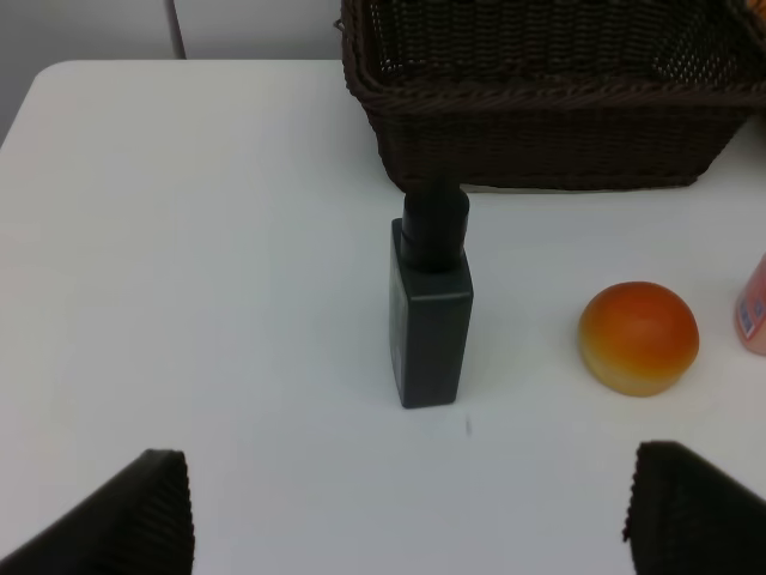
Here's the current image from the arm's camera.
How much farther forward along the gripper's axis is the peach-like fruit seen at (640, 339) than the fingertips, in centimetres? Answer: 26.4cm
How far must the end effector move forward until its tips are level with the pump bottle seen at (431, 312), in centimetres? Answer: 21.3cm
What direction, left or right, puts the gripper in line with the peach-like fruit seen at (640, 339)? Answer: Right
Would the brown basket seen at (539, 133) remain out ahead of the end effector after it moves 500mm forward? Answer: No
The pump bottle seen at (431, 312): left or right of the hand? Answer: Right
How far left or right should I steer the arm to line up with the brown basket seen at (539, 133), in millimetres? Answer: Right: 103mm
